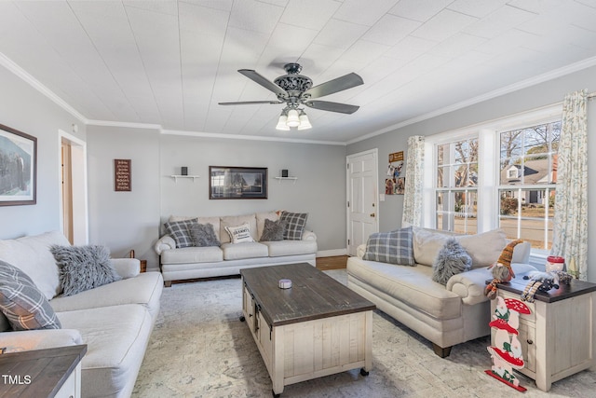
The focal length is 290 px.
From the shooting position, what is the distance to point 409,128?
4266 millimetres

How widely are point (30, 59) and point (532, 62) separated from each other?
4105 mm

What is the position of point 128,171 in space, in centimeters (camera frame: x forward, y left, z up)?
(446, 266, 42)

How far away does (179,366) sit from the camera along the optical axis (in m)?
2.11

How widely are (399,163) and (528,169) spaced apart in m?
1.71

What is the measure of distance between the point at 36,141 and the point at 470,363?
14.2ft

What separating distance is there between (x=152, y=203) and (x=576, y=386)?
5.11 m

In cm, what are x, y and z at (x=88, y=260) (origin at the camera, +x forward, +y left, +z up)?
(246, 180, -53)

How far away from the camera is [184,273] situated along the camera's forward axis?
409 cm

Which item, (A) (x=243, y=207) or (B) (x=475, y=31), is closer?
(B) (x=475, y=31)

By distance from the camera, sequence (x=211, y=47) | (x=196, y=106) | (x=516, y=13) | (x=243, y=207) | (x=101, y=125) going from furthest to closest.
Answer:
(x=243, y=207) > (x=101, y=125) > (x=196, y=106) > (x=211, y=47) > (x=516, y=13)

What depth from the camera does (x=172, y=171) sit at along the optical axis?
499 cm

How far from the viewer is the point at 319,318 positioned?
1.85 metres

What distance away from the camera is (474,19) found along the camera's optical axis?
70.3 inches

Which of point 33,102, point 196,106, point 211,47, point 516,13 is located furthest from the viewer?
point 196,106

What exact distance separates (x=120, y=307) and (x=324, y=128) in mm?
3696

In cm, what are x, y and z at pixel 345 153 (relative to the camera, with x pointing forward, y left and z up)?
(603, -101, 96)

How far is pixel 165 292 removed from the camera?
149 inches

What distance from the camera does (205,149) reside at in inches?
203

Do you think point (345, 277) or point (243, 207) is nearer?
point (345, 277)

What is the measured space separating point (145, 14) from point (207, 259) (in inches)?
126

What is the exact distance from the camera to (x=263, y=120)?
4211 mm
